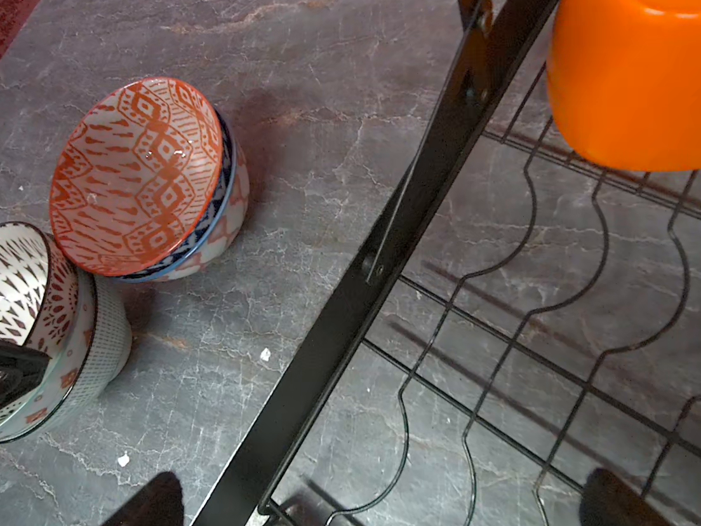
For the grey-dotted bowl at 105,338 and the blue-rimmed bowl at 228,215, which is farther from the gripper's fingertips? grey-dotted bowl
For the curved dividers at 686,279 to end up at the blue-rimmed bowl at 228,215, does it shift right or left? left
